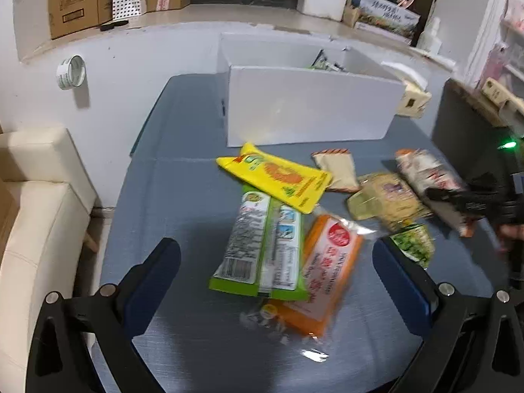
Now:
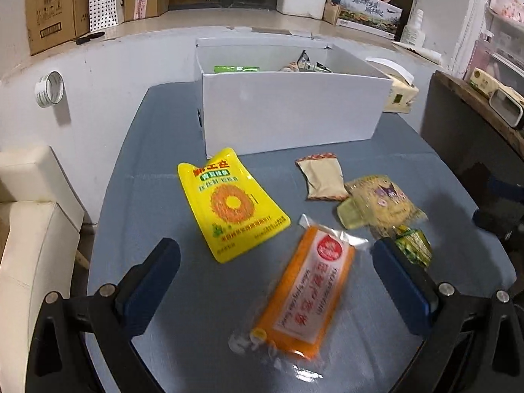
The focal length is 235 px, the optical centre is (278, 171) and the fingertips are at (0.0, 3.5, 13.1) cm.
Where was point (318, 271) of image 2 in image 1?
[327, 254]
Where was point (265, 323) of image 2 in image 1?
[276, 300]
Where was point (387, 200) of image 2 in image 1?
[395, 196]
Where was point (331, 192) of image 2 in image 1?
[343, 184]
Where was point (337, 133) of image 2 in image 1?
[351, 132]
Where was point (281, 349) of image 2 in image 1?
[289, 325]
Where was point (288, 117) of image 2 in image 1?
[307, 112]
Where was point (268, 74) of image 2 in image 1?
[290, 70]
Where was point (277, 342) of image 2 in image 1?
[286, 318]
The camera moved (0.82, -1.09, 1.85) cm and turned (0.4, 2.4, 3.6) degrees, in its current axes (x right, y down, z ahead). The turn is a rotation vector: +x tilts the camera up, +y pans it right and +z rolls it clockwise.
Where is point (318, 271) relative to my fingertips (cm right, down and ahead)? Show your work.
Match in image 1: (327, 254)
Lens distortion: too large to triangulate
Depth by eye ~ 19.7 cm
Right of the camera ~ 3.7 cm
Down from the camera ~ 9.1 cm
From the fingertips = (right, down, depth) - fingertips = (3.7, 9.1, 19.7) - (0.0, 3.5, 13.1) = (3.7, 5.6, 6.6) cm
Between the fingers? no
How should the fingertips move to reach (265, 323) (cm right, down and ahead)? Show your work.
Match in image 1: (276, 300)
Lens distortion: too large to triangulate
Depth by eye ~ 15.8 cm
Right of the camera ~ -1.0 cm
Down from the camera ~ 12.1 cm
From the fingertips = (right, down, depth) - fingertips = (-1.0, 12.1, 15.8) - (0.0, 3.5, 13.1) = (-1.0, 8.6, 2.7) cm
Between the fingers? no
